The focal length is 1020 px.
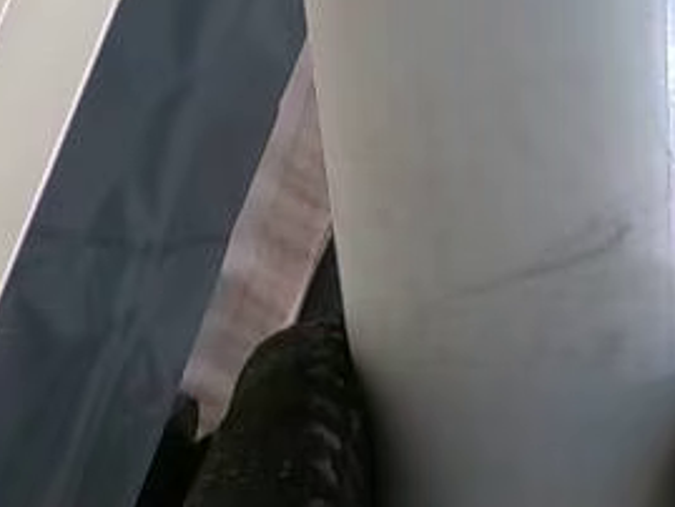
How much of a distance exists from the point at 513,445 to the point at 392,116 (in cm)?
2.7

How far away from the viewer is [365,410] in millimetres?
86

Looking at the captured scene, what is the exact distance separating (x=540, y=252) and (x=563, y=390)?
11 mm

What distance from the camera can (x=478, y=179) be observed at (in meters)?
0.07

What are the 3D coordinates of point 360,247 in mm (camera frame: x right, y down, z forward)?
(2, 0, 82)

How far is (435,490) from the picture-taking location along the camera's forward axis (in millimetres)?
82

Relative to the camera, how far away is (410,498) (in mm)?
84

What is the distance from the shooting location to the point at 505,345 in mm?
76

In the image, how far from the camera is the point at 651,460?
0.258 feet

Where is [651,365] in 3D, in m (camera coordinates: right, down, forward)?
(0.024, 0.009, 0.077)

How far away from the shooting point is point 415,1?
0.238 feet

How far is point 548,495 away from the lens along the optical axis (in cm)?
7.8

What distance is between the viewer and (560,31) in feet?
0.23

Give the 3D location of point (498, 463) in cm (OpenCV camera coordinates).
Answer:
(1.3, 1.6, 7.8)
